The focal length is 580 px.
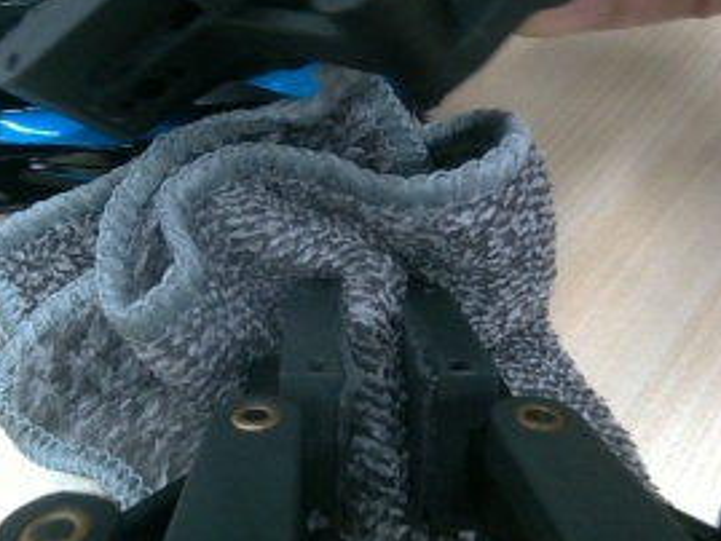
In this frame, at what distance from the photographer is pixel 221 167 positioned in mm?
85

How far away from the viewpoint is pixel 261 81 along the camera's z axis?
9.4cm

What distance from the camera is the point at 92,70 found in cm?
8.0

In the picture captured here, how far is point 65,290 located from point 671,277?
134 mm

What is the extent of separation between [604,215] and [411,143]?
0.07 metres

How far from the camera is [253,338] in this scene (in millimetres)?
84

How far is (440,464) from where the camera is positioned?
0.07 meters

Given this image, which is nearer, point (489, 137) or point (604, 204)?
point (489, 137)

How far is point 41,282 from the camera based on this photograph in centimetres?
8.8

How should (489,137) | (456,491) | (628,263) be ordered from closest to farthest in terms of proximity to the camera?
(456,491) → (489,137) → (628,263)

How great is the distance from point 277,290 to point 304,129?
0.086ft

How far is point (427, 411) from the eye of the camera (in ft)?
0.23

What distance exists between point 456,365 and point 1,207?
0.327ft

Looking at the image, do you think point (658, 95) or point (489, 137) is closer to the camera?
point (489, 137)

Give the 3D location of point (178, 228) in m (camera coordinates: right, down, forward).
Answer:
(-0.026, -0.006, 0.082)

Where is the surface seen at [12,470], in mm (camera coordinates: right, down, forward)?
(-66, 38, 103)

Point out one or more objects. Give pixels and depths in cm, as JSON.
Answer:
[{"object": "cloth", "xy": [277, 220], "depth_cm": 8.6}]

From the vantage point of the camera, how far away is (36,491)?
0.10 metres
